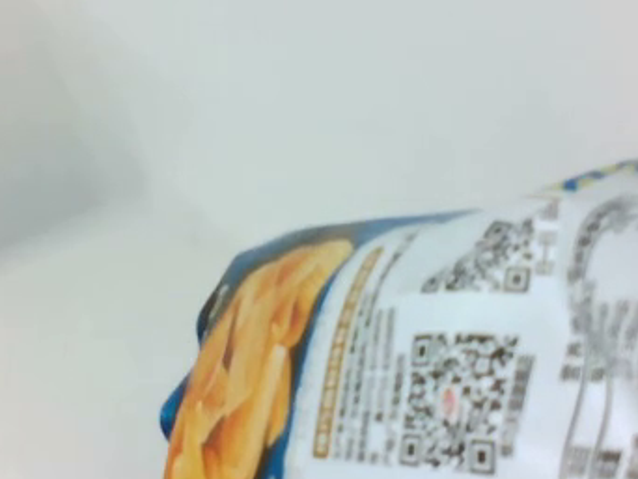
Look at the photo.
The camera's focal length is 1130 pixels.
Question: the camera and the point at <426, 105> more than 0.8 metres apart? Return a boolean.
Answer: False

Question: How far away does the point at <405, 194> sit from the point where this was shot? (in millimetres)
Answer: Around 634 millimetres

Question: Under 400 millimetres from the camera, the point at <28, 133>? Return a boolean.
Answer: False

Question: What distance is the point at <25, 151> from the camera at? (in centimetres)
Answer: Around 108.7 centimetres

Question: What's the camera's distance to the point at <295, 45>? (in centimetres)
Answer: Around 63.5 centimetres

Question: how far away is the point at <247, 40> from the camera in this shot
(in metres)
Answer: Around 0.683 metres

